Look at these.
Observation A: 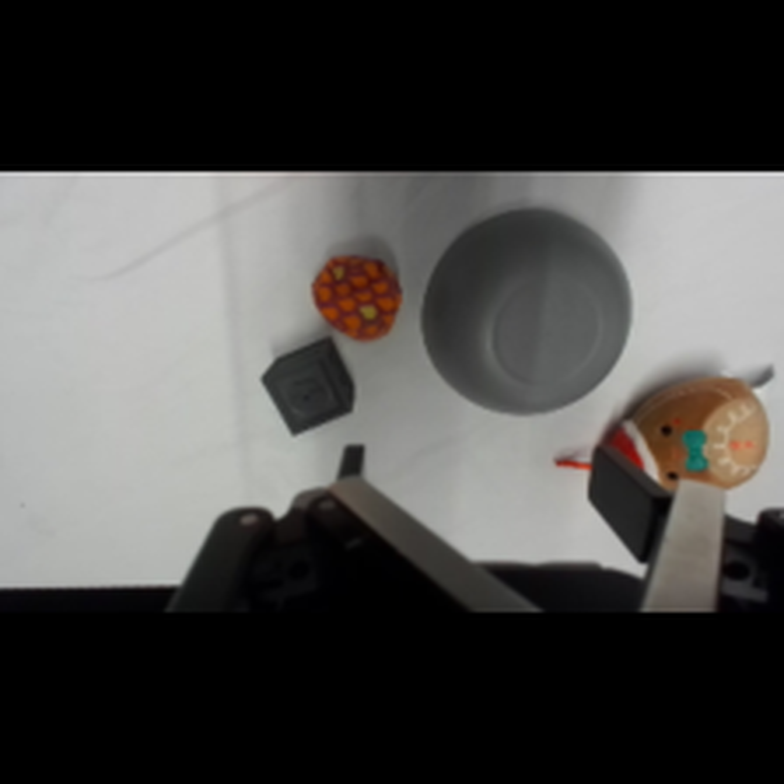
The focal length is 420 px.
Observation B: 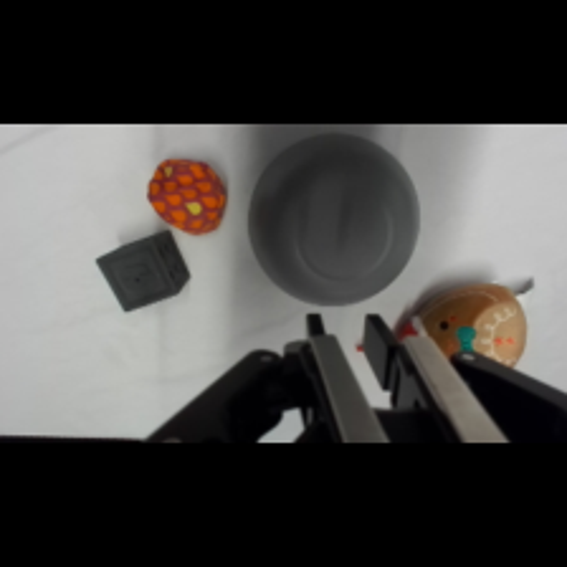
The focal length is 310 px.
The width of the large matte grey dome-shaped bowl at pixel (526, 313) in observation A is 15.5 centimetres.
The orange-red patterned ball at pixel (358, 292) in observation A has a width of 6.4 centimetres.
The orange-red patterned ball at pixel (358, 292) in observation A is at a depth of 32.0 centimetres.
